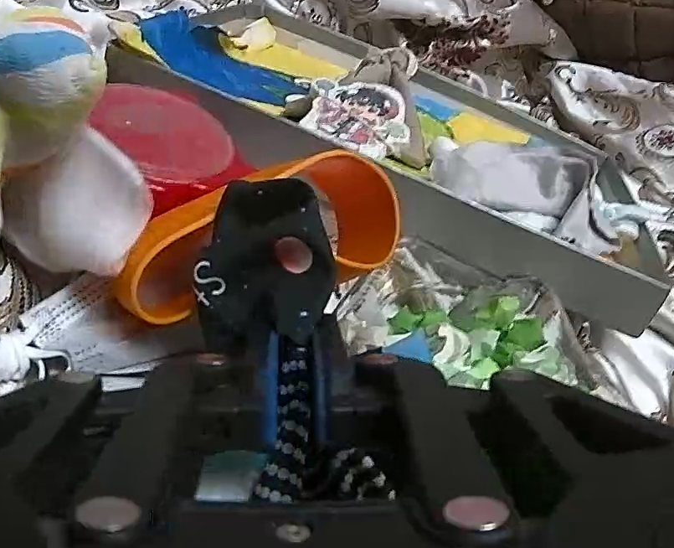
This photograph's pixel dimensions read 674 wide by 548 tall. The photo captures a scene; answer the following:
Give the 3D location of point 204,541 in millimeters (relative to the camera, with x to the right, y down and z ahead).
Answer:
(-13, 27, 57)

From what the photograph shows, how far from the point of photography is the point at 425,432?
0.078 metres

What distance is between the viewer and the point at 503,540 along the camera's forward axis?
5.7 centimetres

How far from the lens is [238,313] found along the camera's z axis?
12.4 cm

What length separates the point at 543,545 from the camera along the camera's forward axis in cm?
5.4

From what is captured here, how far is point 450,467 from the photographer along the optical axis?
0.069 meters

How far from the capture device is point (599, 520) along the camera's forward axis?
0.184 feet

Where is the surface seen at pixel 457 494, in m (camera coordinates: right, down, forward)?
(0.013, 0.024, 0.064)

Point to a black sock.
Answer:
[266,255]

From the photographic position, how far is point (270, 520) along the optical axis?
2.40 inches

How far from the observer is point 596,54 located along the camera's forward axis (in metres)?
0.812
